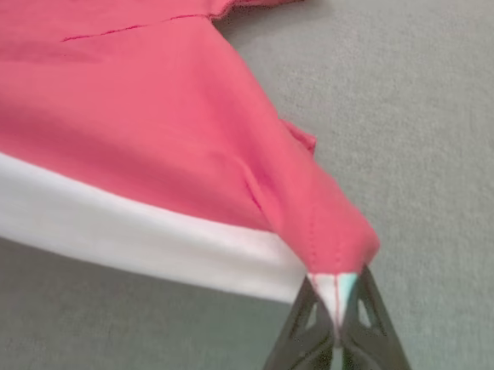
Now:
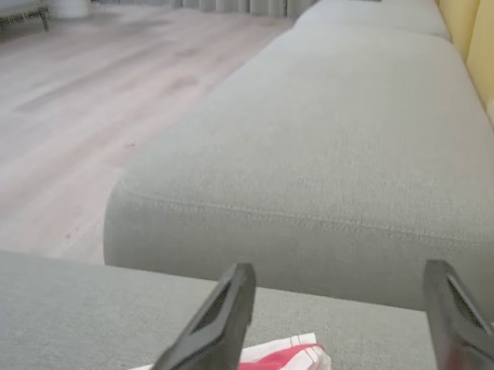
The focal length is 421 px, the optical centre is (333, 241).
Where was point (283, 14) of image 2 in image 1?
out of view
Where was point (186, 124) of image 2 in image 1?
out of view
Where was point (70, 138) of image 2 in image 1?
out of view
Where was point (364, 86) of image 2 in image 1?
out of view
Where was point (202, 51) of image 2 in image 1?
out of view
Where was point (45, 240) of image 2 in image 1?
out of view
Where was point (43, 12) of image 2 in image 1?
out of view
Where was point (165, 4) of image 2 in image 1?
out of view
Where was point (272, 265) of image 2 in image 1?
out of view
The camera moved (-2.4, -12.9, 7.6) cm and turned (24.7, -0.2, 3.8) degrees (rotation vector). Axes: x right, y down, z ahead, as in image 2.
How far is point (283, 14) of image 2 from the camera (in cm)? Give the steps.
Same point in image 1: out of view, so can't triangulate
Estimated depth ≈ 328.6 cm
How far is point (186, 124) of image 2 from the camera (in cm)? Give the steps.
Same point in image 1: out of view, so can't triangulate
Estimated depth ≈ 63.1 cm
